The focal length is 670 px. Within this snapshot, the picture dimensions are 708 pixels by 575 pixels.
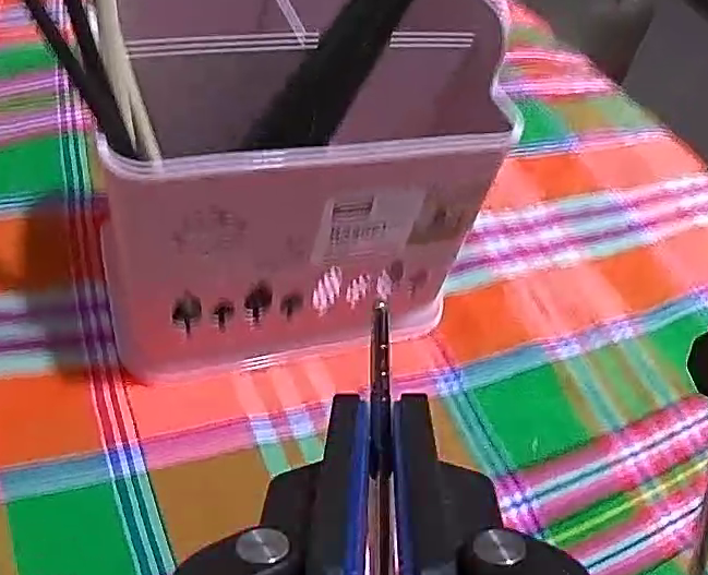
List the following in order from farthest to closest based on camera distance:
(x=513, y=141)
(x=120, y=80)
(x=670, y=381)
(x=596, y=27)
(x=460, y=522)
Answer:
(x=596, y=27)
(x=670, y=381)
(x=513, y=141)
(x=120, y=80)
(x=460, y=522)

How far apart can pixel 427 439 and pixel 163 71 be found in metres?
0.16

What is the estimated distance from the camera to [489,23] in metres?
0.24

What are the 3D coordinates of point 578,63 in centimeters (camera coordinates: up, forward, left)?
(17.9, 49.9, -18.1)

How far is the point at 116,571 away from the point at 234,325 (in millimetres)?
105

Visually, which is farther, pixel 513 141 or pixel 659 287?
pixel 659 287

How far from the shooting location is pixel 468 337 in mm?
310

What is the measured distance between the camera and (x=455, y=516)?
88 mm

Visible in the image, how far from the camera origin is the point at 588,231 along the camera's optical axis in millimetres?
371

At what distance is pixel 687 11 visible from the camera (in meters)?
1.07

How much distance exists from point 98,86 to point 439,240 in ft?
0.47

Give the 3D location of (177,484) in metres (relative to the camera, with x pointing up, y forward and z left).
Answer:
(-0.074, 0.237, 0.066)

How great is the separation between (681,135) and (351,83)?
3.938 ft

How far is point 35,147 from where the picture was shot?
1.050ft

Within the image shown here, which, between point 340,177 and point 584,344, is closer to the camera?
point 340,177

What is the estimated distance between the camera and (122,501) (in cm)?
22.8

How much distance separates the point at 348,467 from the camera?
0.10 metres

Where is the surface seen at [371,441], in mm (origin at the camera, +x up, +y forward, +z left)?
(-26, 112, -3)

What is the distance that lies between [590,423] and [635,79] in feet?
3.78

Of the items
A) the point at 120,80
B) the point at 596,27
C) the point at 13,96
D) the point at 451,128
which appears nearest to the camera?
the point at 120,80

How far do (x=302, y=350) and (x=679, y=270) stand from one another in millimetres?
229

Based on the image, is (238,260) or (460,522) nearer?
(460,522)

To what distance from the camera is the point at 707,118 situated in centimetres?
113.0
